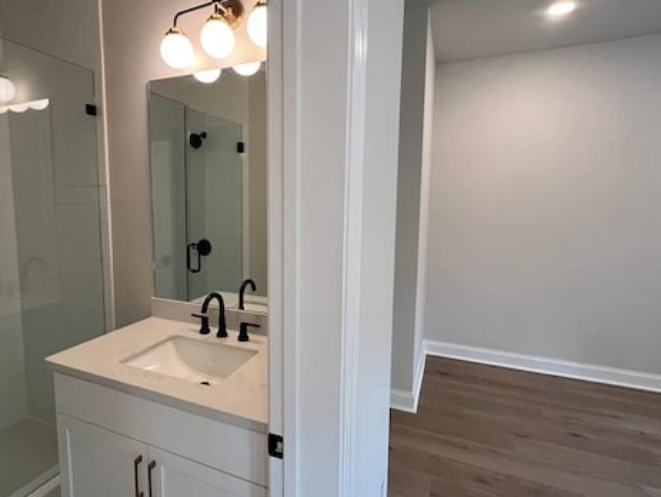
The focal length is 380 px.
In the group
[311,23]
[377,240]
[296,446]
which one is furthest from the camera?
[377,240]

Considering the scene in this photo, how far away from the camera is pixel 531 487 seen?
210 centimetres

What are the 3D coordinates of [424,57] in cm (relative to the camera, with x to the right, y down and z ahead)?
(56, -118, 238)

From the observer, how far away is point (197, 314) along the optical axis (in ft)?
5.53

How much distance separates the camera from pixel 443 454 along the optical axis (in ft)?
7.53

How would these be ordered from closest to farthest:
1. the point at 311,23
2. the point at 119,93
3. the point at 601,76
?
the point at 311,23 → the point at 119,93 → the point at 601,76

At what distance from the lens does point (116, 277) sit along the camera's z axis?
6.22 ft

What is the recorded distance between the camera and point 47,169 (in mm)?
1969

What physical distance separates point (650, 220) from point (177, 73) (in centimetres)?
331

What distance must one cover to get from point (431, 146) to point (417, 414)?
209 centimetres

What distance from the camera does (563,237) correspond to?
3200mm

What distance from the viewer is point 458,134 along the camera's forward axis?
3301 millimetres

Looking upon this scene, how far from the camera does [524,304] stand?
3354 mm

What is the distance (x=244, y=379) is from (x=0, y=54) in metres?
2.23

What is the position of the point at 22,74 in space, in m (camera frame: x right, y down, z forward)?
(-1.70, -0.96, 1.86)

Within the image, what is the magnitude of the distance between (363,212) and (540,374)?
3.14 metres

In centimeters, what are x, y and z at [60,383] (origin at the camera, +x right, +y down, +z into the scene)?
(-96, 48, 125)

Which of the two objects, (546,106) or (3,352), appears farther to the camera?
(546,106)

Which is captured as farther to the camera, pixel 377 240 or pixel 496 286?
pixel 496 286

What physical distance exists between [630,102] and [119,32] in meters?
3.36

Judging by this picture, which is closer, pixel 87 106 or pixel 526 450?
pixel 87 106

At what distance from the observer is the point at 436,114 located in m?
3.34

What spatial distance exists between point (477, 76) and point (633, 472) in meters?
2.75
